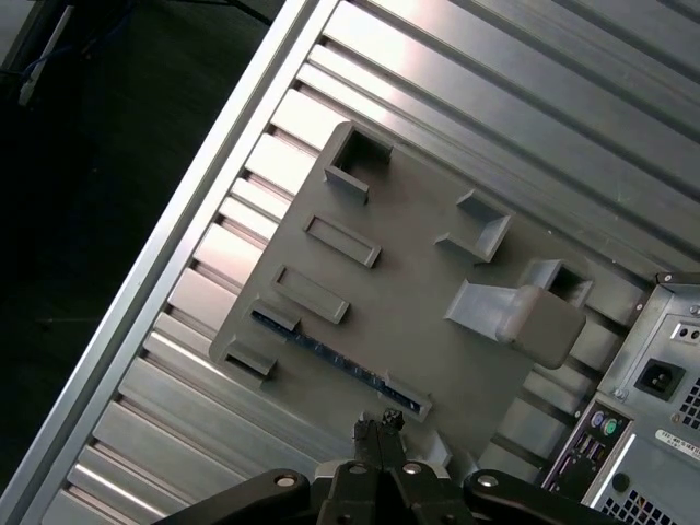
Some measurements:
Comparing how far the spot at pixel 230,279 and the spot at pixel 28,304 are from the camera, the nearer is the spot at pixel 230,279.
Depth comparison of the spot at pixel 172,24 and the spot at pixel 655,334: the farther is the spot at pixel 172,24.
Of the spot at pixel 48,351 and the spot at pixel 595,83, the one sitting further away is the spot at pixel 48,351.
A string stretched from the spot at pixel 230,279 to the spot at pixel 368,156 would measure 6in.
The camera's distance to the spot at pixel 368,156 comes out to 13in.
The Euclidean distance from the spot at pixel 48,351 to the spot at pixel 28,304 measures 5in.
The spot at pixel 655,334 and the spot at pixel 595,83 sit about 8in from each other.
